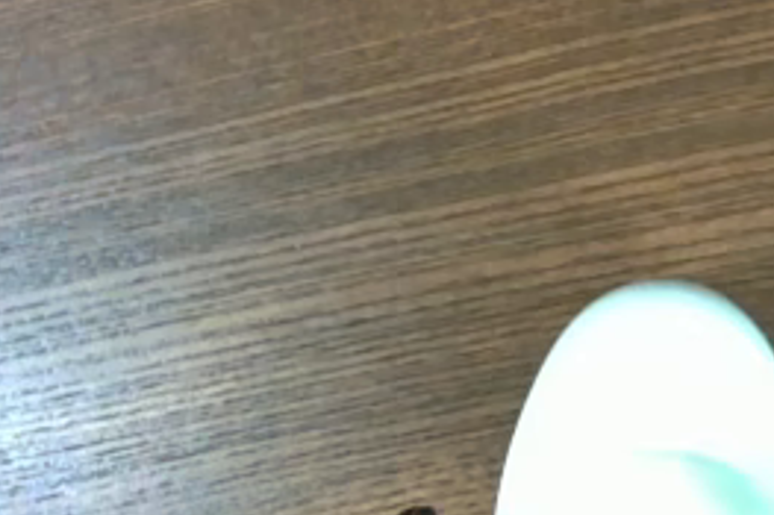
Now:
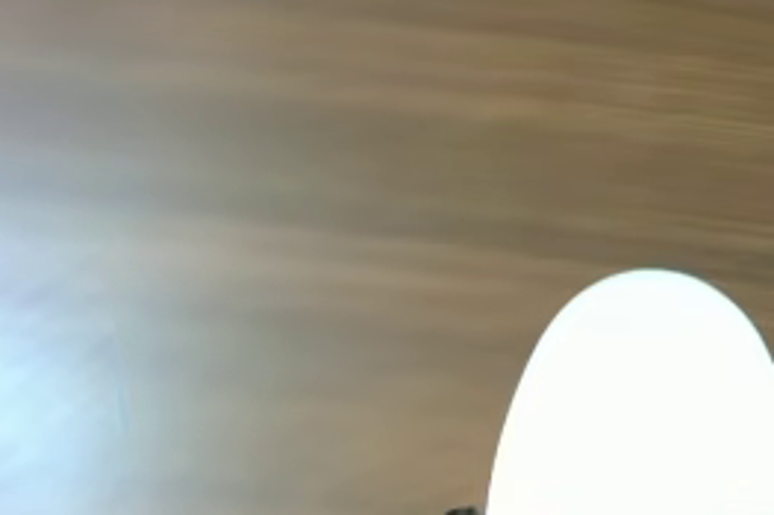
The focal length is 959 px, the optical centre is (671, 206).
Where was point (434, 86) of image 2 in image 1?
out of view
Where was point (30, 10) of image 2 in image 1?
out of view
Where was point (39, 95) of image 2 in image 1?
out of view
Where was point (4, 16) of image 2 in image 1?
out of view
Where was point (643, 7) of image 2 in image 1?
out of view
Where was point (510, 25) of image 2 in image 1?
out of view
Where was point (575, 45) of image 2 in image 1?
out of view
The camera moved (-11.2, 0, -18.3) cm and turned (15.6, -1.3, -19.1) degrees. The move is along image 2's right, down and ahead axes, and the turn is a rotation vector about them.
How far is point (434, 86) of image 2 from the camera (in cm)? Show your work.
Same point in image 1: out of view, so can't triangulate
Depth by eye ≈ 38.9 cm
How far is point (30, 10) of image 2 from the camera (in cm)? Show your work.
Same point in image 1: out of view, so can't triangulate
Depth by eye ≈ 39.0 cm
